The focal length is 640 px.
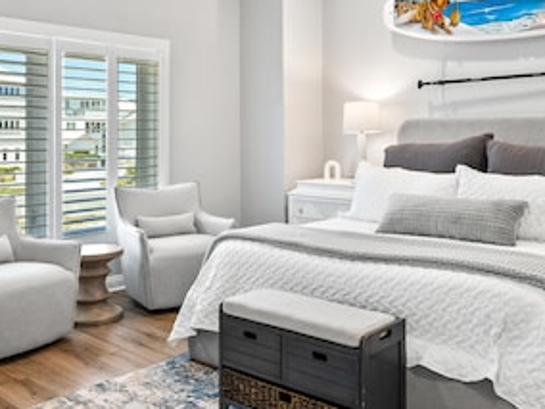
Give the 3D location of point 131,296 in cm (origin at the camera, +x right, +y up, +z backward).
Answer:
(-95, -63, -471)

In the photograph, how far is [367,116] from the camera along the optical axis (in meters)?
4.89

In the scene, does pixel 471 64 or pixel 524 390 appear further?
pixel 471 64

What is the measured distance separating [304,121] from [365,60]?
74cm

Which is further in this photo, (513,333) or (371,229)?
(371,229)

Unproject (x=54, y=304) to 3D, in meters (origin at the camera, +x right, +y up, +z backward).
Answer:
(-1.18, -0.54, -3.83)

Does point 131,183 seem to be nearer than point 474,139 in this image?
No

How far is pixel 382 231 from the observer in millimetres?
3342

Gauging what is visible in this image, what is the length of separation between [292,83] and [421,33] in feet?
3.89

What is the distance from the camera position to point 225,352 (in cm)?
281

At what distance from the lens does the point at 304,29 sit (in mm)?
5399

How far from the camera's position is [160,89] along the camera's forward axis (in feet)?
16.8

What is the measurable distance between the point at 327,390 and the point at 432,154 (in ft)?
7.02

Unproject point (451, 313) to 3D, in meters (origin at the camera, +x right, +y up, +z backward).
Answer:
(0.66, -0.40, -2.31)

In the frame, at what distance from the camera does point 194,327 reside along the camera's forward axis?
3.29 metres

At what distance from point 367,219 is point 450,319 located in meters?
1.62

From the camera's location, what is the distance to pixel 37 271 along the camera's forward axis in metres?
3.84

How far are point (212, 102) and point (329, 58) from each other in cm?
107

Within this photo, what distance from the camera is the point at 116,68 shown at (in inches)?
193

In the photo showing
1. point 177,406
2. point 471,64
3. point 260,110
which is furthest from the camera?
point 260,110

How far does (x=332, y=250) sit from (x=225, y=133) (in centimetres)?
296

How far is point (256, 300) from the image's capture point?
2.68m

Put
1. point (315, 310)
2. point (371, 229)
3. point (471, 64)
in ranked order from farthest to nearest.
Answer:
point (471, 64) > point (371, 229) > point (315, 310)
